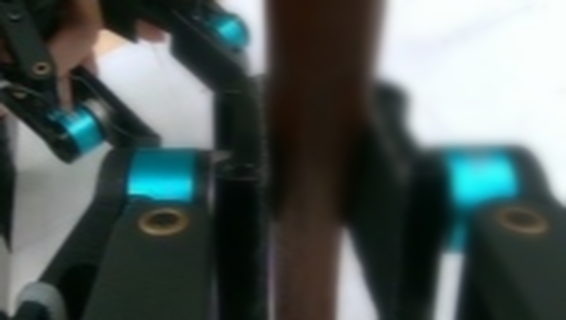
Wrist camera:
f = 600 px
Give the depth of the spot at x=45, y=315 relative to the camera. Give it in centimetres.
6.5 cm

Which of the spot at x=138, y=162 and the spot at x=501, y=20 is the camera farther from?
the spot at x=501, y=20

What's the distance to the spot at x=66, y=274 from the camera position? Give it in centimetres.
7.2 cm

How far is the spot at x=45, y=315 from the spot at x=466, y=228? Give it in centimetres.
5.0 cm

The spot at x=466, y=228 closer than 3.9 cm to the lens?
no

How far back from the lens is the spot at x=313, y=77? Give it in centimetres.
8.3 cm

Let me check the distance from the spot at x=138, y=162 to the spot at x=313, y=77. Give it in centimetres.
2.8 cm

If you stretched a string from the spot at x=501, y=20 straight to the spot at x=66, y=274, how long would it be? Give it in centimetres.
36.3 cm

